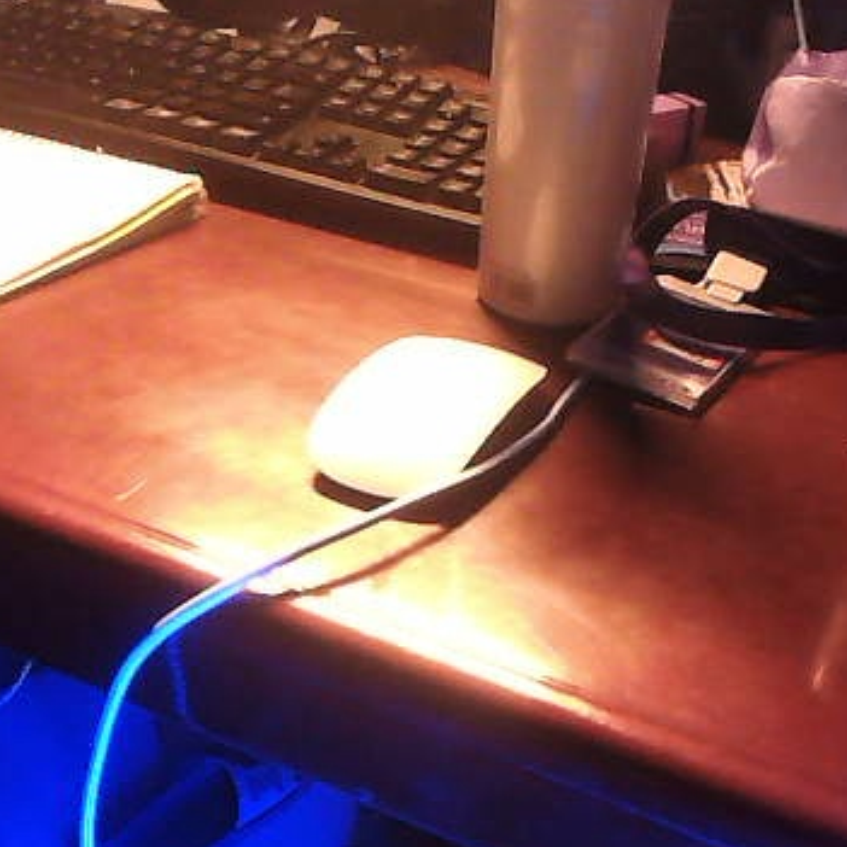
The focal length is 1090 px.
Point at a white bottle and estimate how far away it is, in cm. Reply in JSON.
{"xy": [575, 51], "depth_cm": 41.1}
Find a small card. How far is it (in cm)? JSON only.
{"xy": [676, 375], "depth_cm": 43.8}
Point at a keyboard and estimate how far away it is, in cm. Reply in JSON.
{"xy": [326, 133], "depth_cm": 58.0}
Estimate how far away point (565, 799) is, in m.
0.29
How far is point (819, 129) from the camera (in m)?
0.50
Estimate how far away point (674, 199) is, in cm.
59.8
